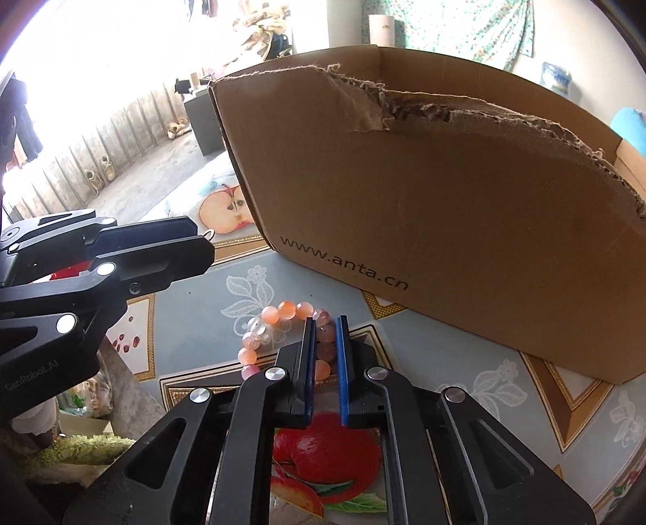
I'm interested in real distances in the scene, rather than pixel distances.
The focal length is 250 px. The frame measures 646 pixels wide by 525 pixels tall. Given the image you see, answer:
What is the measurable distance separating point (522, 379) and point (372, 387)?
102mm

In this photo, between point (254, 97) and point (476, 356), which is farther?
point (476, 356)

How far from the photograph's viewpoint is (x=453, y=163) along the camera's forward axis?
6.1 cm

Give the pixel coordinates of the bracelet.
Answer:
[283,335]

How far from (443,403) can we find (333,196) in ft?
0.278

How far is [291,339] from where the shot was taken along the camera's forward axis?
120mm

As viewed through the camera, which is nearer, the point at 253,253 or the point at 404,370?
the point at 404,370

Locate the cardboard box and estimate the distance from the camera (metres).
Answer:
(444,202), 0.074 metres

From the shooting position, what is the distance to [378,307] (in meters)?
0.135

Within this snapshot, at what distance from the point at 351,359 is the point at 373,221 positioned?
5.4 cm

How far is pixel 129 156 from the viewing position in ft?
4.960

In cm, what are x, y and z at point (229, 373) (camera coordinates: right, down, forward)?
(-5.4, 5.8, 11.6)

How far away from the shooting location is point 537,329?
8.9cm

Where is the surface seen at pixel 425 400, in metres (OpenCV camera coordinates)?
(0.029, 0.041, 0.064)

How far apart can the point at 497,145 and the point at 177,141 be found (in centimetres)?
231.2

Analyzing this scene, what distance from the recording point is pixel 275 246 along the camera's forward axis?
155 mm

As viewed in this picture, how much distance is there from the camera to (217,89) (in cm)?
7.6

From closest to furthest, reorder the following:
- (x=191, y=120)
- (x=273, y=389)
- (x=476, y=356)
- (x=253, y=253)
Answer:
(x=273, y=389)
(x=476, y=356)
(x=253, y=253)
(x=191, y=120)

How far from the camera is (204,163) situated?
1.238 metres
